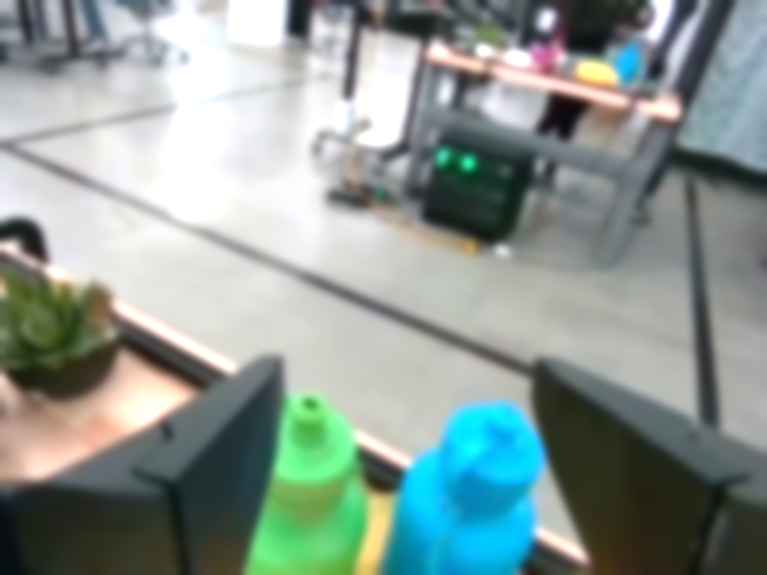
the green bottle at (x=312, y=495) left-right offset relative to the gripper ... 3 centimeters left.
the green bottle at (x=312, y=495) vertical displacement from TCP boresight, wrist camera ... 11 centimeters down.
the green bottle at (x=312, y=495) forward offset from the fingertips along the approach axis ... 8 centimeters.
